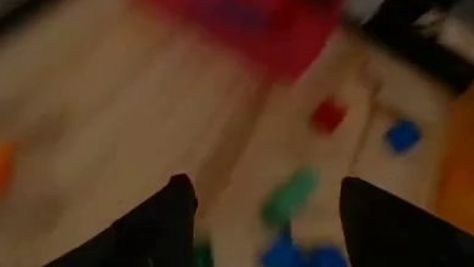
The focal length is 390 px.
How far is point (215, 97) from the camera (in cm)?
44.6
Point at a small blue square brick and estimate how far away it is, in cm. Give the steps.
Location: (401, 136)
Edges: (392, 146), (414, 124)
Size in the image = sqrt((414 - 392)^2 + (146 - 124)^2) = 31 px
Real size: about 4.0 cm
Distance from the camera = focal length * real size / size in the image = 390 * 4.0 / 31 = 50.3 cm
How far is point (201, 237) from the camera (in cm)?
35.7
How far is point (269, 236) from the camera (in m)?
0.377
